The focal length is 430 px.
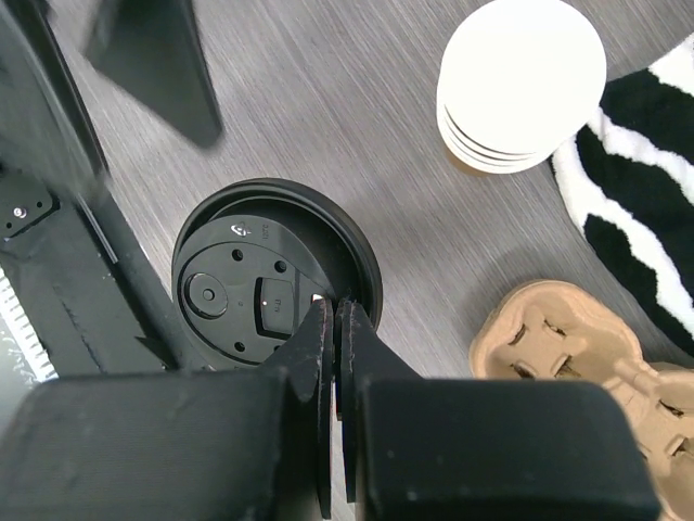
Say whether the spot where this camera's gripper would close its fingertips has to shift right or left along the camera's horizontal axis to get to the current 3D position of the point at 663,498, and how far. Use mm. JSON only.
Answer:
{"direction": "right", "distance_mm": 25}

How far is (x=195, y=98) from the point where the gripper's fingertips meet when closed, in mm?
123

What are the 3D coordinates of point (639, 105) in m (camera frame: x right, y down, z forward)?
(0.216, -0.114, 0.312)

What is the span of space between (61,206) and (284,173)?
234 millimetres

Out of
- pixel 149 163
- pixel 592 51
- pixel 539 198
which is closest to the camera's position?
pixel 592 51

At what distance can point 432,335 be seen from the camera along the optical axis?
384 mm

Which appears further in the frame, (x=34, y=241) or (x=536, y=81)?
(x=34, y=241)

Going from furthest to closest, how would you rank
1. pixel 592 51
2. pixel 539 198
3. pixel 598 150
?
pixel 539 198 → pixel 598 150 → pixel 592 51

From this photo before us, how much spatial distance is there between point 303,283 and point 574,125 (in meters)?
0.182

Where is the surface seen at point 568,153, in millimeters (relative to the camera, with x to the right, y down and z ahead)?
(183, -89, 351)

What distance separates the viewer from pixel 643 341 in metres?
0.362

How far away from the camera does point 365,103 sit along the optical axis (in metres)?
0.386

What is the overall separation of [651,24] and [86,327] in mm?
588

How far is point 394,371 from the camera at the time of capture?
8.4cm

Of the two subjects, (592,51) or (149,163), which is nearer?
(592,51)

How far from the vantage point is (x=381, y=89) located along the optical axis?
1.261 feet

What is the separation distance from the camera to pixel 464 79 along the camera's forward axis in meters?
0.238

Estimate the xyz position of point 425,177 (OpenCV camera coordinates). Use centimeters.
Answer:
(6.9, -7.4, 38.2)

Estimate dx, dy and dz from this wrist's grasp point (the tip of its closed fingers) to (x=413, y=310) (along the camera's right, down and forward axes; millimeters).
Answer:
(62, 28, 237)

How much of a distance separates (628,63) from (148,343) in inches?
19.79

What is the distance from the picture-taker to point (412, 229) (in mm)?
384

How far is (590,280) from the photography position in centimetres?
36.7

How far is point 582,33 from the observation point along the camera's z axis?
229 millimetres

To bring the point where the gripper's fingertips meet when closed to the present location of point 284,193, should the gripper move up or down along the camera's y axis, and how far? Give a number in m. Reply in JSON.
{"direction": "up", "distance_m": 0.042}

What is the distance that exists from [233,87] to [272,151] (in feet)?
0.239

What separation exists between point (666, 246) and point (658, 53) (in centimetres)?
16.9
